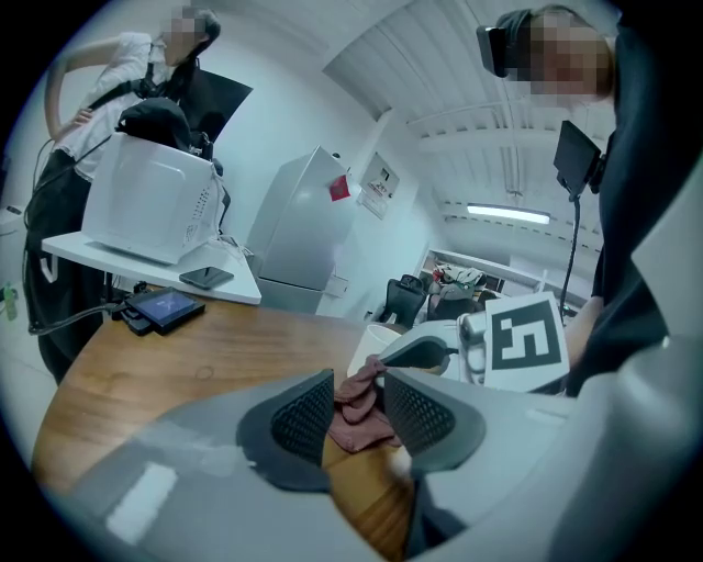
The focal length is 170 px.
What's the depth to the cloth near <355, 412>?
(A) 7.9 centimetres
(B) 15.6 centimetres
(C) 30.9 centimetres
Answer:
B
How much extra distance from the camera does the spot at <399, 312> have compared with the spot at <250, 249>?
(A) 136.1 centimetres
(B) 42.3 centimetres
(C) 75.9 centimetres
(D) 244.1 centimetres
Answer:
C
how far is it the cloth near <355, 412> to the spot at <399, 312>
(A) 173.0 centimetres
(B) 103.1 centimetres
(C) 290.5 centimetres
(D) 487.7 centimetres
Answer:
A
I'm wondering how far the spot at <244, 176> is from the spot at <250, 249>.
(A) 89.0 centimetres
(B) 58.9 centimetres
Answer:
B
Which has the lower depth value, the spot at <352, 392> or the spot at <244, 176>?
(A) the spot at <244, 176>
(B) the spot at <352, 392>
Answer:
B
Estimate depth: the spot at <392, 291>.
(A) 193.1 centimetres
(B) 341.2 centimetres
Answer:
A
which one is more distant the spot at <457, 336> or the spot at <467, 249>
(A) the spot at <467, 249>
(B) the spot at <457, 336>
Answer:
A
